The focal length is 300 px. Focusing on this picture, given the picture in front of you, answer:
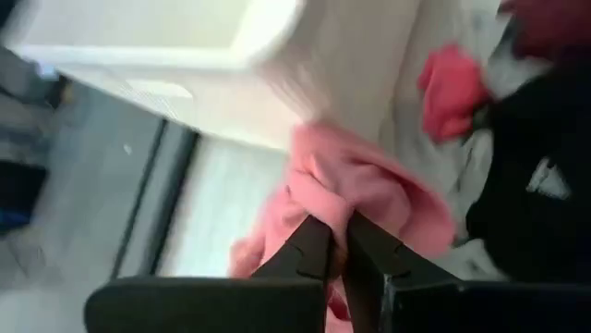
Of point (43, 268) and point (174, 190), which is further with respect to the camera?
point (43, 268)

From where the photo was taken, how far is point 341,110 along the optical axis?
199mm

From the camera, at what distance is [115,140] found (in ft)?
6.77

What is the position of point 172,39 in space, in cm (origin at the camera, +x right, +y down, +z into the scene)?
(-15.2, -15.7, 35.9)

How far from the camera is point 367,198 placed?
0.341 ft

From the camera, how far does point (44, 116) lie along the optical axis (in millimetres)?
2611

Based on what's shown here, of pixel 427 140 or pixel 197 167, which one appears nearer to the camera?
pixel 427 140

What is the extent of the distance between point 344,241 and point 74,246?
2431 mm

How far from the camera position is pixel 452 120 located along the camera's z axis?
25.9 centimetres

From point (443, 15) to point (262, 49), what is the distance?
294 millimetres

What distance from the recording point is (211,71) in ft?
0.53

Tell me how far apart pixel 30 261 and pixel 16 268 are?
0.577ft

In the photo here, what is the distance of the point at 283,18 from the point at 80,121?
9.227 feet

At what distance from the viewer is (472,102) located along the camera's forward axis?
248 mm

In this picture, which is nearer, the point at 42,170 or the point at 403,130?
the point at 403,130

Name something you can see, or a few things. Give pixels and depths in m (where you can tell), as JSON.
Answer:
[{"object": "black fabric garment", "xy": [536, 185], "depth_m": 0.201}, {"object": "soft pink fabric garment", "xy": [369, 190]}]

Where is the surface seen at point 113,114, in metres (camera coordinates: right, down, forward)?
(-1.353, -0.402, 2.168)

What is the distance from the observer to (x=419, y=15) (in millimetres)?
341
